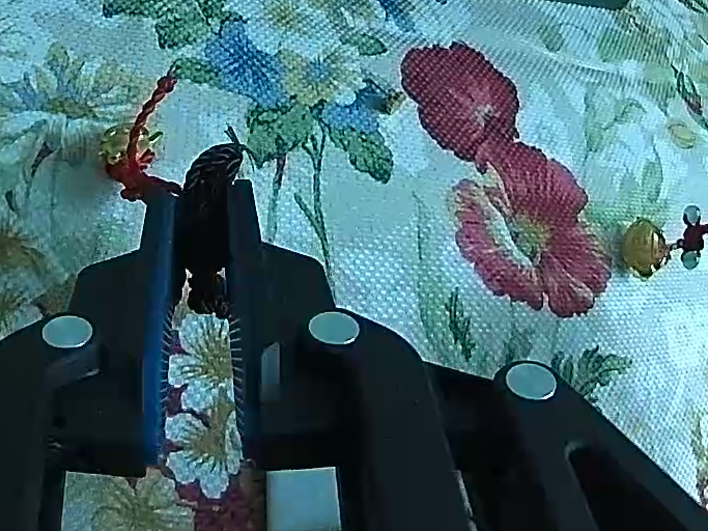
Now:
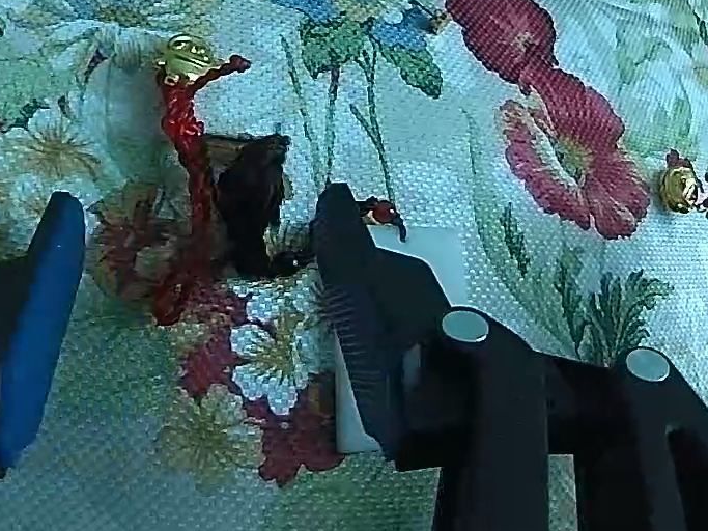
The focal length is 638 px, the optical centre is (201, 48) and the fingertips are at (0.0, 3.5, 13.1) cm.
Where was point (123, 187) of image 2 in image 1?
[65, 281]
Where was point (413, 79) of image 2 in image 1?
[361, 163]
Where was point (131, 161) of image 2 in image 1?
[73, 254]
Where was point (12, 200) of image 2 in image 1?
out of view
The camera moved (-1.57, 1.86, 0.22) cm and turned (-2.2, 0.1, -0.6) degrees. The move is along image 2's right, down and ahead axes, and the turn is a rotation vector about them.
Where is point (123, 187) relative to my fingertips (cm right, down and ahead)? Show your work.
Match in image 1: (65, 281)
Lens distortion: too large to triangulate
Depth ≈ 14.5 cm
Right of the camera = (x - centre x) · depth / focal length = (123 - 201) · 14.5 / 638 = -1.8 cm
Down from the camera = (y - centre y) · depth / focal length = (187 - 48) · 14.5 / 638 = 3.2 cm
From the fingertips = (right, down, depth) - fingertips = (-1.8, 3.2, 14.5) - (0.0, 3.5, 13.1) = (-1.8, -0.3, 1.4) cm
Would the fingertips close on that exact spot? maybe
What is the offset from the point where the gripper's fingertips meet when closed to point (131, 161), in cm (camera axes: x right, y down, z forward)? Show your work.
Match in image 1: (73, 254)
Lens distortion: too large to triangulate
Depth ≈ 15.0 cm
Right of the camera = (x - centre x) · depth / focal length = (131 - 201) · 15.0 / 638 = -1.6 cm
Down from the camera = (y - centre y) · depth / focal length = (161 - 48) · 15.0 / 638 = 2.7 cm
From the fingertips = (right, down, depth) - fingertips = (-1.6, 2.7, 15.0) - (0.0, 3.5, 13.1) = (-1.6, -0.8, 1.9) cm
Would the fingertips close on that exact spot? no
